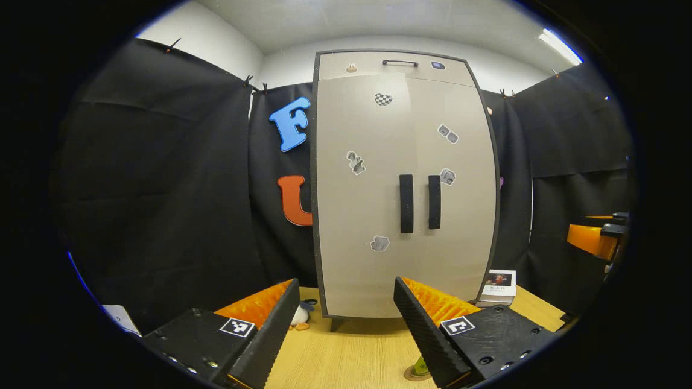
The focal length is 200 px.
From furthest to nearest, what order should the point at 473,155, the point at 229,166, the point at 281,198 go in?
the point at 281,198 → the point at 229,166 → the point at 473,155

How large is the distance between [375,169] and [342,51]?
470 millimetres

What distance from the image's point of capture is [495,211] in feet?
1.383

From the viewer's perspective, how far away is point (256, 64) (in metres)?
1.468

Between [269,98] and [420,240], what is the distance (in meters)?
1.273

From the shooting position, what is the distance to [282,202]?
1083mm

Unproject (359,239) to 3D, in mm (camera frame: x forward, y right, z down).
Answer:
(461, 33, 126)

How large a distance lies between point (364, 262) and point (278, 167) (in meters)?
0.861

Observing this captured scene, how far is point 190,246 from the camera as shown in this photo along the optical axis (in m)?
0.626

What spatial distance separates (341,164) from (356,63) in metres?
0.380

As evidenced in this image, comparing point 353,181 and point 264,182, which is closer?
point 353,181

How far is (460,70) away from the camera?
1.410 feet

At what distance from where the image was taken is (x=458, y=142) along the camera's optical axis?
1.404ft

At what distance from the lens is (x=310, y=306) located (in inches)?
25.12

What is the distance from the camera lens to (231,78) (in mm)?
775

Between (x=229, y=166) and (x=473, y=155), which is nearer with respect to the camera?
(x=473, y=155)

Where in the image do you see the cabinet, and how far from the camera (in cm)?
[405,181], 43.8 cm

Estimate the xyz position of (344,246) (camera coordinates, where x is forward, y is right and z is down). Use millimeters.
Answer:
(464, -3, 149)
